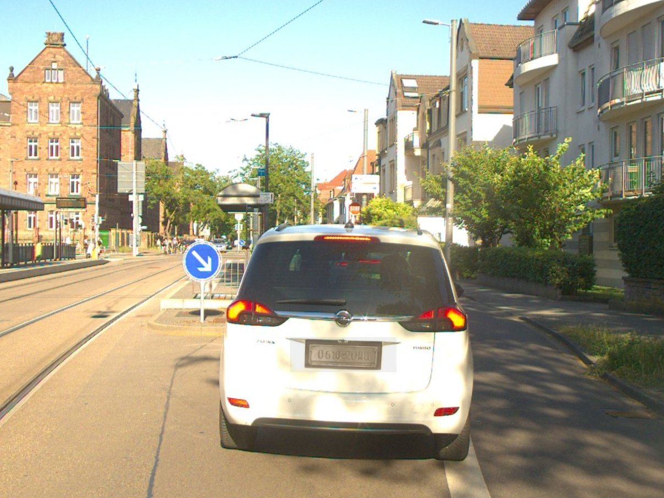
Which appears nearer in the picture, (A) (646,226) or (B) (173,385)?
(B) (173,385)

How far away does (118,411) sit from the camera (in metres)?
7.96

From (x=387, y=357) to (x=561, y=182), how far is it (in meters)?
24.5

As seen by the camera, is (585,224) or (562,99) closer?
(585,224)

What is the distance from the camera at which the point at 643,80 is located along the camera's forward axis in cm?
2694

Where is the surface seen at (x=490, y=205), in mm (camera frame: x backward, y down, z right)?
(-35334, -1672, 6265)

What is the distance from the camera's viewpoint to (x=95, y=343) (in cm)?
1300

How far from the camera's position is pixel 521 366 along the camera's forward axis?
1162 cm

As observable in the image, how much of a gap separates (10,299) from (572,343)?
14543mm

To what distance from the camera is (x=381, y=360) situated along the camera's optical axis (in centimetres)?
584

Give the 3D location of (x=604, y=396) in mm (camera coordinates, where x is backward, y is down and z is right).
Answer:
(-9564, 1502, 2905)

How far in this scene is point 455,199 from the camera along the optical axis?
3513 cm

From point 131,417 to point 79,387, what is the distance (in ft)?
5.66

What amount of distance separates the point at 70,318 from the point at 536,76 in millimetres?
26457

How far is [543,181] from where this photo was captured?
28.1m

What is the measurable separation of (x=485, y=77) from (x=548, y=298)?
28.6m

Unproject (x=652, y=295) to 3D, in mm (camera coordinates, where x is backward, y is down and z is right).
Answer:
(-18342, 912, 6542)

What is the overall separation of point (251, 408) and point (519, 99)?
3674 cm

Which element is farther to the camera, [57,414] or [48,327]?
[48,327]

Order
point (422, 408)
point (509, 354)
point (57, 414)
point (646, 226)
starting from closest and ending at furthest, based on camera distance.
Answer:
point (422, 408)
point (57, 414)
point (509, 354)
point (646, 226)

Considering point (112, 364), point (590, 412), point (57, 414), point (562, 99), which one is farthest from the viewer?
point (562, 99)

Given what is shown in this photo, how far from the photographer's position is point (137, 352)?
39.4 feet

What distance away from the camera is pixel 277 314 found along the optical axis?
5.86 meters
